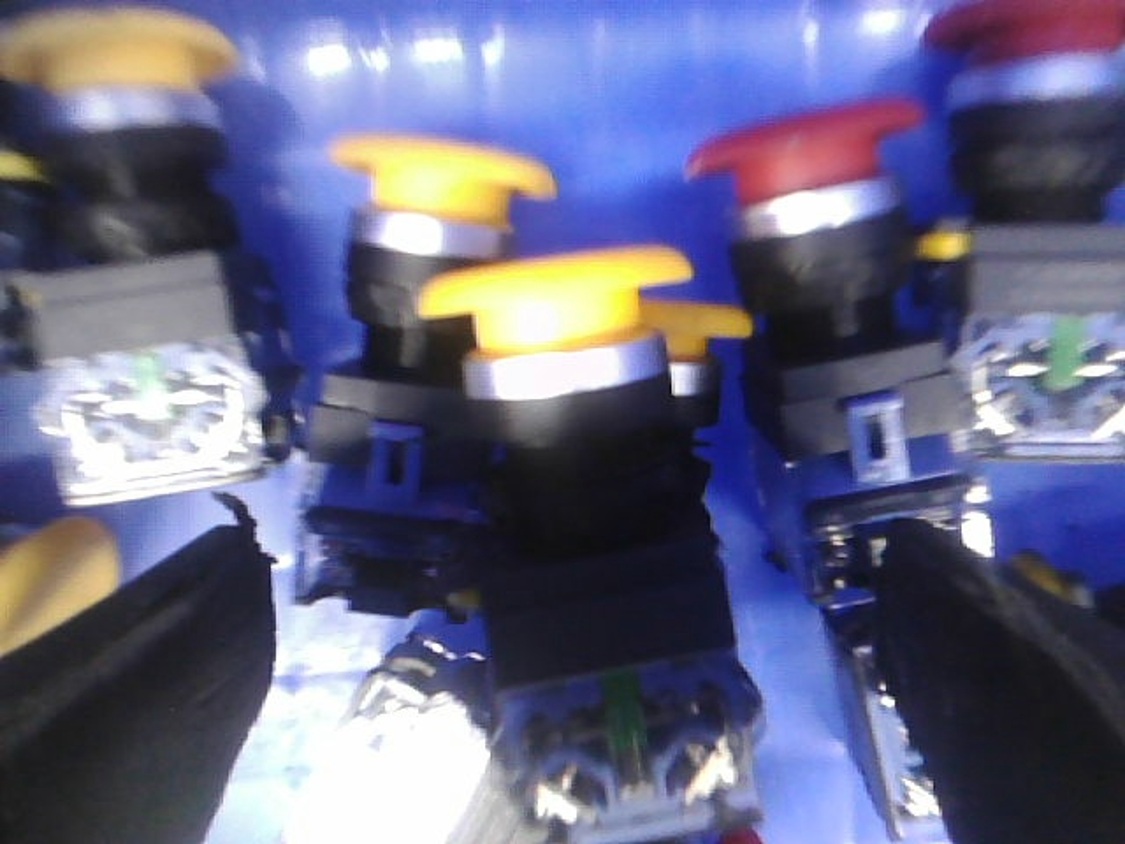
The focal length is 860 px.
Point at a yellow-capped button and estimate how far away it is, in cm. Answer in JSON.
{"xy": [450, 180], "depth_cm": 13.4}
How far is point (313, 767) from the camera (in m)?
0.172
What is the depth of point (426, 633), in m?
0.163
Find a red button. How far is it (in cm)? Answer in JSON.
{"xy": [821, 148], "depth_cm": 13.5}
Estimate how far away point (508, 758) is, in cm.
11.2
